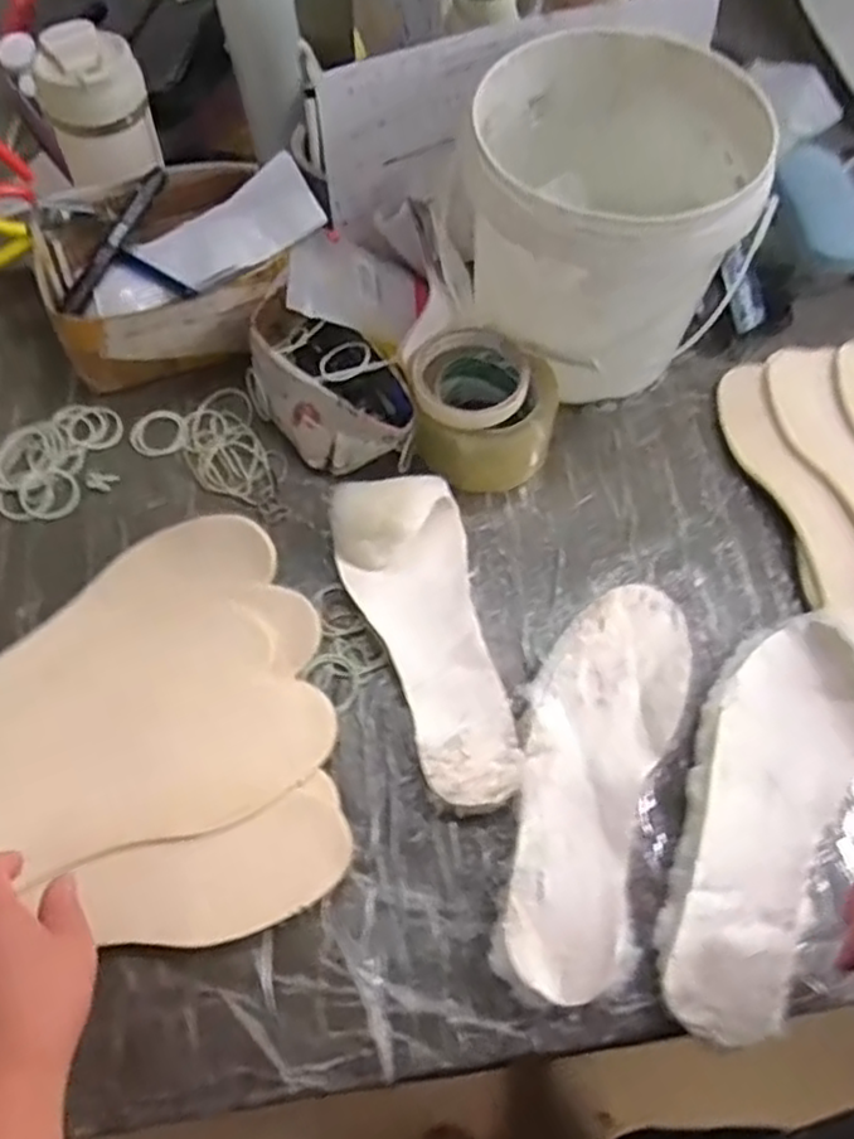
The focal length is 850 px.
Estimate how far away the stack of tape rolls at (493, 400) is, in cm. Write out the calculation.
Endpoints: (483, 328), (483, 494)
Actual size ~ 13.0 cm
Apparent size = 494 - 328 = 166 px
Depth = focal length * actual size / apparent size = 850 * 13.0 / 166 = 66.6 cm
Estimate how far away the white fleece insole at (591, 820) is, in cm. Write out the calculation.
Endpoints: (629, 584), (547, 1003)
Actual size ~ 27.6 cm
Apparent size = sqrt((629 - 547)**2 + (1003 - 584)**2) = 427 px
Depth = focal length * actual size / apparent size = 850 * 27.6 / 427 = 54.9 cm
